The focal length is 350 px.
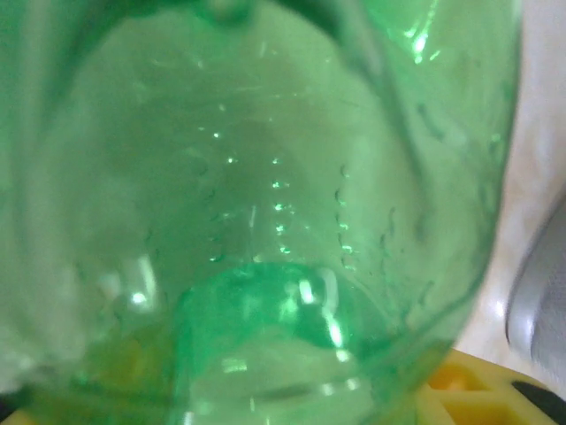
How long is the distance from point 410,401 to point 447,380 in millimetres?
18

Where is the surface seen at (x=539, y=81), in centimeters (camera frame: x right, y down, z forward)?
(12.6, -6.4, 16.4)

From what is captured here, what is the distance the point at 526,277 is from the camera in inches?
9.06

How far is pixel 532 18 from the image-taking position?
0.145 meters

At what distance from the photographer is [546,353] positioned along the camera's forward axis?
24.0cm

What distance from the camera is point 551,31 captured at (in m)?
0.154

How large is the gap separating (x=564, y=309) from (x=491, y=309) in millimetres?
39

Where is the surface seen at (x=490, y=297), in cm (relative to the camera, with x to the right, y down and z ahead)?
(14.1, 5.5, 22.8)

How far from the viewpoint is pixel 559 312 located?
0.710 feet

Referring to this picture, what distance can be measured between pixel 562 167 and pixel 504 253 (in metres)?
0.062

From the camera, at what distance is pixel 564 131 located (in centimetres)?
19.4

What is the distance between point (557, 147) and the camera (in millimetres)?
197

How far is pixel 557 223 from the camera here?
21.8 centimetres

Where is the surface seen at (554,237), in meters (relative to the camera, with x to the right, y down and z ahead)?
(0.176, 0.014, 0.218)

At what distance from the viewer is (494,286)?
22.5cm

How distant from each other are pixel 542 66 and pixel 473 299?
0.434 ft
